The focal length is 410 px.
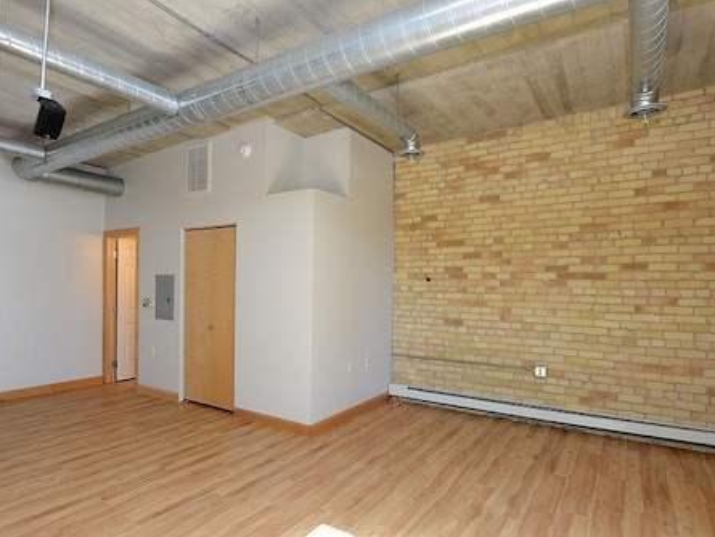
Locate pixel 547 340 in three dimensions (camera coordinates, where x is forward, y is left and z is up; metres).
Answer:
(4.83, -2.14, -0.83)

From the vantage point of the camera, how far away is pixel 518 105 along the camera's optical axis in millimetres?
4560

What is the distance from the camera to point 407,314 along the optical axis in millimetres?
5757

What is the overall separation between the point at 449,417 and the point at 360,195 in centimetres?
291

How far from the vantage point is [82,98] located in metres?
4.14

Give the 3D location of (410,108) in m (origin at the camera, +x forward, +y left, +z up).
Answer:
(4.58, -0.54, 1.69)

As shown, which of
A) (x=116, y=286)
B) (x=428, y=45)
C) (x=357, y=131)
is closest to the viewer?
(x=428, y=45)

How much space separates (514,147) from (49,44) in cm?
459

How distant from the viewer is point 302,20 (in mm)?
3015

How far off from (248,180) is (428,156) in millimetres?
2420

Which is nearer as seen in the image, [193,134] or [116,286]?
[193,134]

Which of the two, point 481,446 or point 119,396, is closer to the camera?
point 481,446

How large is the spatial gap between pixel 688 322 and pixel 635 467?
1.53 metres

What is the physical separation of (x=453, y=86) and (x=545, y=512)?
3655 millimetres

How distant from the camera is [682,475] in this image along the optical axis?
3.52 m

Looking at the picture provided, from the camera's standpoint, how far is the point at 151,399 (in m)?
5.39

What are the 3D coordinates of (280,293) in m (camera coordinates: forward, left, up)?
(4.51, 0.87, -0.29)

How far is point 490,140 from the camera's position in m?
5.28

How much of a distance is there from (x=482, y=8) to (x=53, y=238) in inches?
245

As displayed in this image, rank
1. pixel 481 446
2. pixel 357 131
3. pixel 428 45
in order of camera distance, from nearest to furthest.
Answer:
pixel 428 45 < pixel 481 446 < pixel 357 131

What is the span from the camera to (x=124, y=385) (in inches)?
243

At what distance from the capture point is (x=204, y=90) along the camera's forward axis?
10.9ft

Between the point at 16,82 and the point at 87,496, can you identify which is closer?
the point at 87,496
